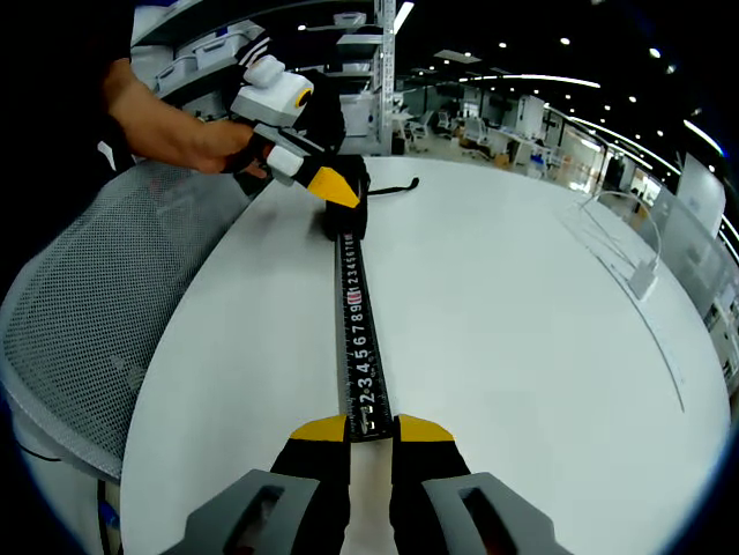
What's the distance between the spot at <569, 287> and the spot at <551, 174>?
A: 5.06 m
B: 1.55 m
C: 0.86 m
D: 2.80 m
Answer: A
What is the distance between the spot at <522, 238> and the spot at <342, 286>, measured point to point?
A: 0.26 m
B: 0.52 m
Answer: A
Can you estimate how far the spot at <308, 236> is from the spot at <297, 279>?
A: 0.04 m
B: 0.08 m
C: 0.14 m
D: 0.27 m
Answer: B
